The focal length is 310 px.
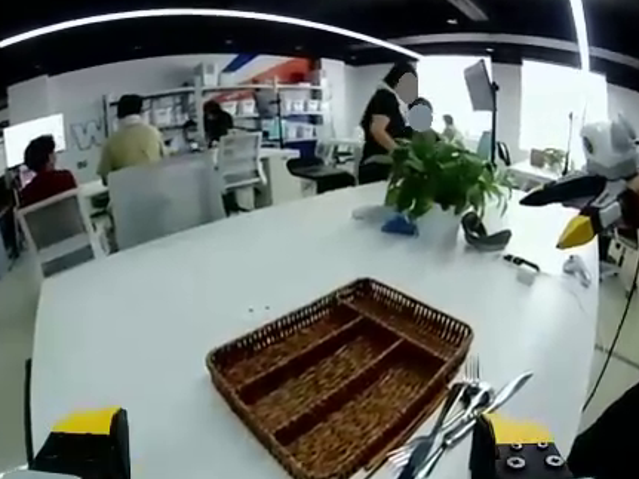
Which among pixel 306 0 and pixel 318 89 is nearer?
pixel 306 0

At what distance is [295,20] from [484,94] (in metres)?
3.119

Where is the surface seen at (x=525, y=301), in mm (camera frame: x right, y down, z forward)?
(477, 133, 596)

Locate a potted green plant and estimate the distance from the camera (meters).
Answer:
(444, 174), 0.772 meters

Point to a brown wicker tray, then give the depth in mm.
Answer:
(218,361), 417 mm

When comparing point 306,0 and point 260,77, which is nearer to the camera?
point 306,0

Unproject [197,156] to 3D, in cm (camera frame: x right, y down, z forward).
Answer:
(-50.0, -35.3, 120.0)

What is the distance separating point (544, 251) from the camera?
85.2 cm

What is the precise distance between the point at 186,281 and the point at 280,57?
5.472 meters

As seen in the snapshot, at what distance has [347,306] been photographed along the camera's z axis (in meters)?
0.535

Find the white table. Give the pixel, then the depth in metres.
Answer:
[154, 310], 0.576 metres

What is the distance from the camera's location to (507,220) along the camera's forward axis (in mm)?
1136

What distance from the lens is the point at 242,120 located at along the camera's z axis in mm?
4655

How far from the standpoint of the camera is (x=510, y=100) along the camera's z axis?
13.763 feet

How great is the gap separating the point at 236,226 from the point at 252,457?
0.834 m

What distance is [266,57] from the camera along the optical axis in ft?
15.687

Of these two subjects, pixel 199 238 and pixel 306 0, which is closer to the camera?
pixel 199 238

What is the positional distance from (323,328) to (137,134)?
1.984 meters

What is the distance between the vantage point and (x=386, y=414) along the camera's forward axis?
35.8 centimetres

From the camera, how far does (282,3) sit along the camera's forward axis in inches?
132.03
